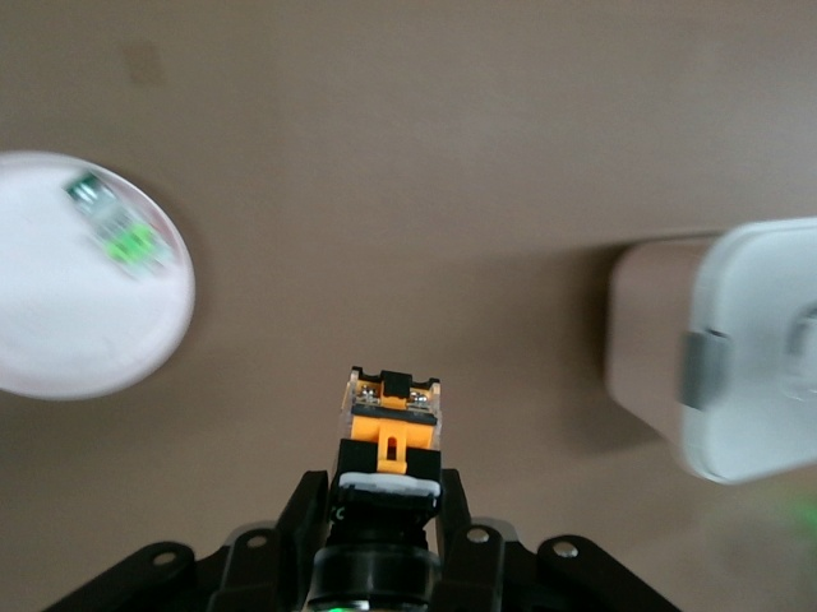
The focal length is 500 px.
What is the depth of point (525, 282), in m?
0.518
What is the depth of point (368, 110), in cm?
43.3
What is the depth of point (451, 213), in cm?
47.7
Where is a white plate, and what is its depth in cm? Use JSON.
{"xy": [86, 328], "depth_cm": 39.5}
